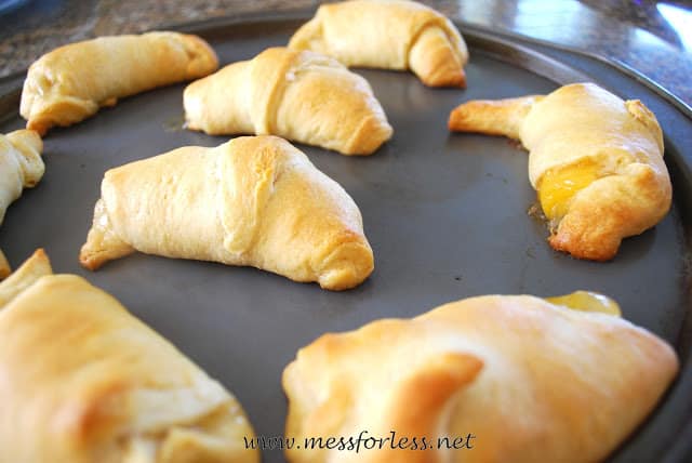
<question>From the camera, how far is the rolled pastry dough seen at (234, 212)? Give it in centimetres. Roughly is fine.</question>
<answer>34 cm</answer>
